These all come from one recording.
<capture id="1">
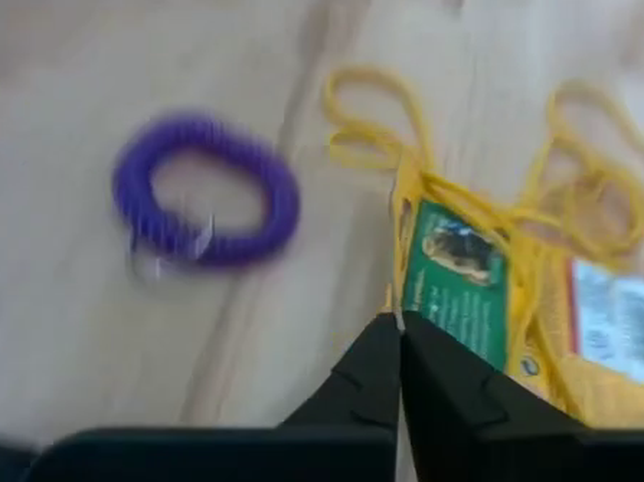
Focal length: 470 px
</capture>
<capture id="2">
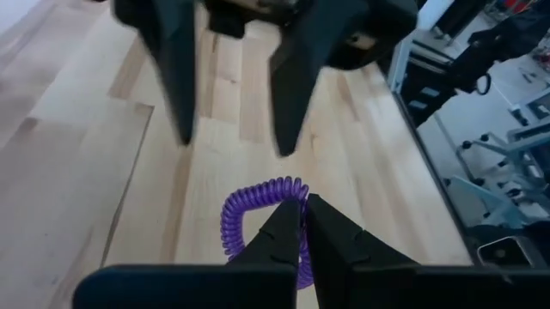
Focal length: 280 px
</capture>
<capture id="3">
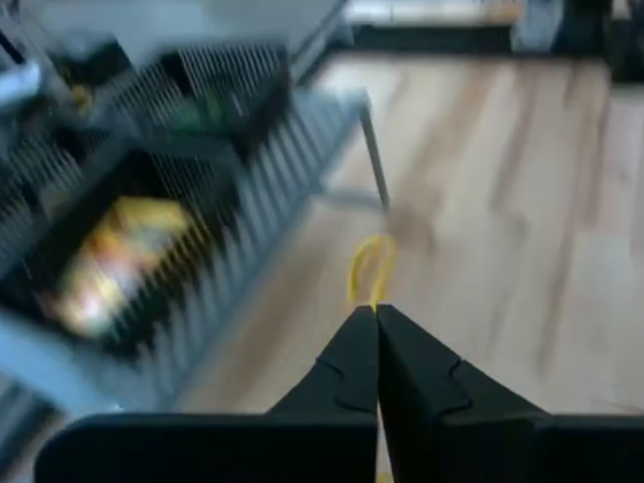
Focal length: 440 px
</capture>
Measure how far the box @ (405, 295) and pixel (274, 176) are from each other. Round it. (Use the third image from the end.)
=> 5 centimeters.
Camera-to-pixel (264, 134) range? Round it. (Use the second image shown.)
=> 31 centimeters.
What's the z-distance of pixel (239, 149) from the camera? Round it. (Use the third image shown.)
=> 34 centimeters.
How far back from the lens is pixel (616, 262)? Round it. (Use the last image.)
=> 37 centimeters.
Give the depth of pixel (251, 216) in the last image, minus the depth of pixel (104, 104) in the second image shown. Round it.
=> 7 centimeters.
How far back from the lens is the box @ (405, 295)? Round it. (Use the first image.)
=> 14 centimeters.
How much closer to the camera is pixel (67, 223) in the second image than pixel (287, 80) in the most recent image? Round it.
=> 19 centimeters.
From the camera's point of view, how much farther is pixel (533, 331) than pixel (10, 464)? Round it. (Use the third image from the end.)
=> 5 centimeters.
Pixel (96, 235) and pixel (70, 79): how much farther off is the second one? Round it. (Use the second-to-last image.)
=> 7 centimeters.
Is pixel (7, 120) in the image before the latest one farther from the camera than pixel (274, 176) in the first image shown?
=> Yes.
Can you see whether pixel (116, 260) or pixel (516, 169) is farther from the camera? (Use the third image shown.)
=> Pixel (516, 169).
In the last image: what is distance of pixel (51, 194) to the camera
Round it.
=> 40 centimeters.
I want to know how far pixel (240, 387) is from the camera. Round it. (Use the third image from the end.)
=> 12 centimeters.
